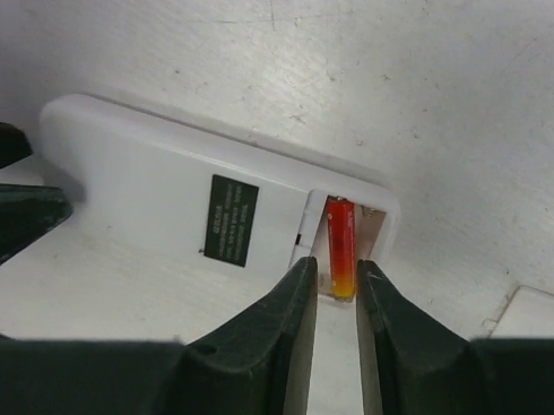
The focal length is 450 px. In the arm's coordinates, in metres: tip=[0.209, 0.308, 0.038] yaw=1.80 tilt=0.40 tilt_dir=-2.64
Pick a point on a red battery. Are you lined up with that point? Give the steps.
Red battery: pixel (339, 209)
Spot straight below the gripper: (340, 240)
Offset right in the image ≈ 0.000 m
Offset up in the image ≈ 0.012 m
Image right, in the arm's axes = (cos(yaw), sin(yaw)) = (cos(1.80), sin(1.80)) = (-0.227, 0.974)
Image up, in the arm's axes = (-sin(yaw), cos(yaw)) = (-0.974, -0.227)
Move = offset right × image right + offset up × image up = 0.000 × (-0.227, 0.974) + 0.012 × (-0.974, -0.227) = (-0.012, -0.003) m
Goal = tip + move = (0.209, 0.308) + (-0.012, -0.003) = (0.197, 0.305) m
Length of the move = √((-0.012)² + (-0.003)²) = 0.012 m
Lined up (within 0.02 m)? 0.012 < 0.02, so yes
